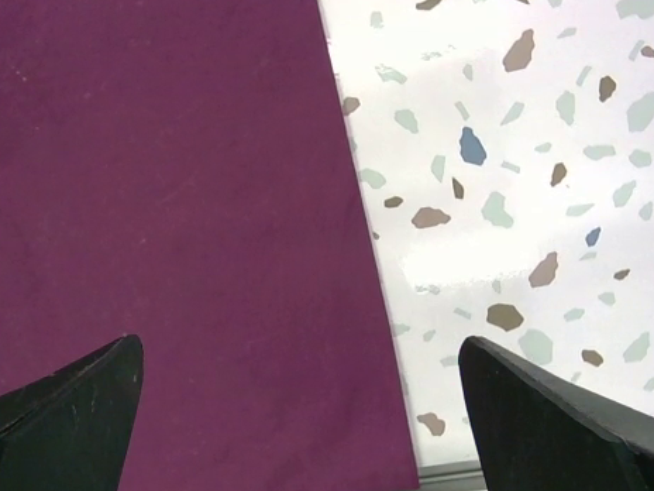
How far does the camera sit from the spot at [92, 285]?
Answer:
roughly 33.2 cm
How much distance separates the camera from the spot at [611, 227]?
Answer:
roughly 31.1 cm
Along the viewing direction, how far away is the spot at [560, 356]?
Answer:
roughly 32.7 cm
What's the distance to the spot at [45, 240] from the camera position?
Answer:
roughly 32.8 cm
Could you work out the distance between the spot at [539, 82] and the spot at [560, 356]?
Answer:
roughly 15.5 cm
